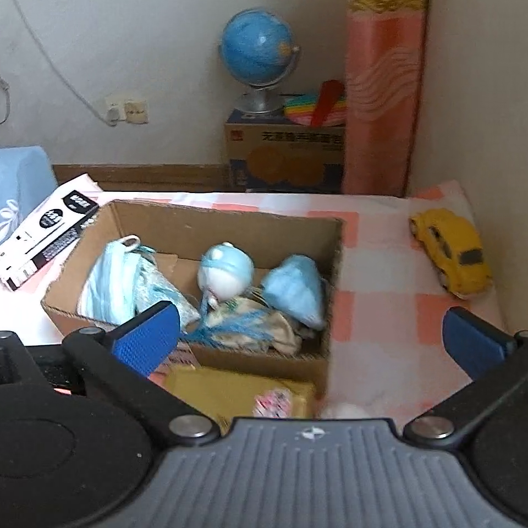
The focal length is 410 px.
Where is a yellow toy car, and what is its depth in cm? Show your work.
Pixel: (450, 238)
Opposite edges: (432, 262), (479, 235)
Apparent span = sqrt((479 - 432)^2 + (262 - 235)^2) = 54 px
Actual span ≈ 5.2 cm
Distance = focal length * actual span / apparent span = 410 * 5.2 / 54 = 39.5 cm
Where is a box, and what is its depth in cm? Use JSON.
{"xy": [181, 234], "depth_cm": 37.3}
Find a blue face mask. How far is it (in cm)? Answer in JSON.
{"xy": [291, 288], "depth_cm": 28.9}
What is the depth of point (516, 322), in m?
0.31
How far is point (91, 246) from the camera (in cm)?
33.4
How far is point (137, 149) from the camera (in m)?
1.39
